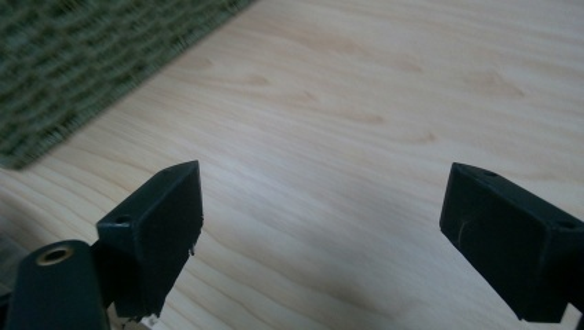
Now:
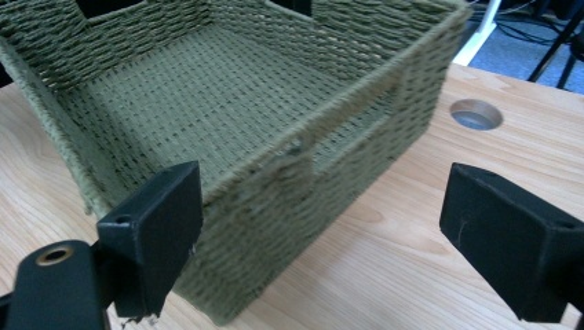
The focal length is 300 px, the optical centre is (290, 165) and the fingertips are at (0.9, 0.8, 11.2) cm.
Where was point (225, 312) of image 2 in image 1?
[17, 159]
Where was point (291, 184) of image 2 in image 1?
out of view
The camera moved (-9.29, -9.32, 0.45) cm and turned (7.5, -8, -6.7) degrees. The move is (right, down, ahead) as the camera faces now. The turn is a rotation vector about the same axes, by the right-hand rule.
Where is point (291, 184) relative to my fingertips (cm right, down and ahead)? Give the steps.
In image 1: out of view, so can't triangulate
Depth by eye ≈ 16.2 cm
Right of the camera = (x - centre x) × depth / focal length = (291 - 290) × 16.2 / 300 = 0.1 cm
Down from the camera = (y - centre y) × depth / focal length = (184 - 165) × 16.2 / 300 = 1.0 cm
From the fingertips = (right, down, depth) - fingertips = (0.1, 1.0, 16.2) - (0.9, 0.8, 11.2) = (-0.8, 0.2, 5.0) cm
Between the fingers? no
